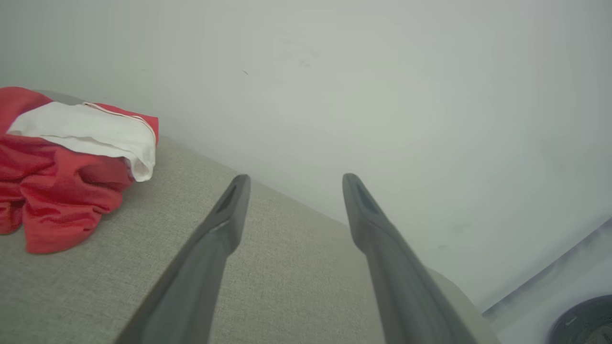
- Estimate the distance from the camera to point (254, 243). Report lengths in inches.
- 12.6in
- Is point (528, 26) farther from the camera than point (241, 304), or is it the other way around?
- point (528, 26)
- How far into the scene is point (172, 127), counting from the camera (inches)?
- 22.7in
- From this vantage point, how far off is point (365, 164) (inches)?
- 26.0in
- Let me know the depth of point (406, 162). Report lengths in inches.
- 26.4in
- Could you estimate how far point (52, 186) is from the camera (inches)?
- 7.1in
- Let me check the distance from point (241, 304) to point (172, 127). Report lengths in inches.
- 19.2in
